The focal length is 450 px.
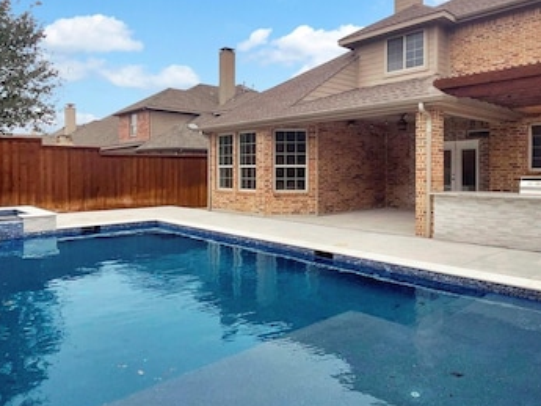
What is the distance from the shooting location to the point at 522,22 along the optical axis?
10.5 metres

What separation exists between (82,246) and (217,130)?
20.2ft

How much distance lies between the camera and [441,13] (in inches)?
440

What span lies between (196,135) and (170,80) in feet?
32.4

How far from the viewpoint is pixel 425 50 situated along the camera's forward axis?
38.8 feet

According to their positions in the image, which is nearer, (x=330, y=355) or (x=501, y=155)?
(x=330, y=355)

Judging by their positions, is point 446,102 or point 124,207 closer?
point 446,102

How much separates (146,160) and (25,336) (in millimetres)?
11464

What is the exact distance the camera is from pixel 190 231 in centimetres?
1145

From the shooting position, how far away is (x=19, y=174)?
13.9m

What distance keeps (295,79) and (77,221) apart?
9082mm

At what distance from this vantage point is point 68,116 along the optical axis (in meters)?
37.6

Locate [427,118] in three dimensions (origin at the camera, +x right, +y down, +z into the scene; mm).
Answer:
(3308, -1784, 8980)

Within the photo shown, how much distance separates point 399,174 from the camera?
14626 millimetres

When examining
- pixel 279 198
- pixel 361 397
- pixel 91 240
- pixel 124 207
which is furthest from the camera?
pixel 124 207

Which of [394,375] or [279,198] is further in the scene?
[279,198]

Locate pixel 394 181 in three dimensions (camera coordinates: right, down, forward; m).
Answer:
(4.25, -0.77, 14.78)

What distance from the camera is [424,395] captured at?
11.9 feet

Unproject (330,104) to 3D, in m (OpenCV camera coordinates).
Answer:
(1.66, -2.69, 11.83)

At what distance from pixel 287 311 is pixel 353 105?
241 inches

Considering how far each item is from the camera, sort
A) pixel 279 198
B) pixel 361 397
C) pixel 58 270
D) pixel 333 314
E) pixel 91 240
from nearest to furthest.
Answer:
1. pixel 361 397
2. pixel 333 314
3. pixel 58 270
4. pixel 91 240
5. pixel 279 198

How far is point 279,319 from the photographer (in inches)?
223

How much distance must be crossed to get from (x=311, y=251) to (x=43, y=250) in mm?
5743
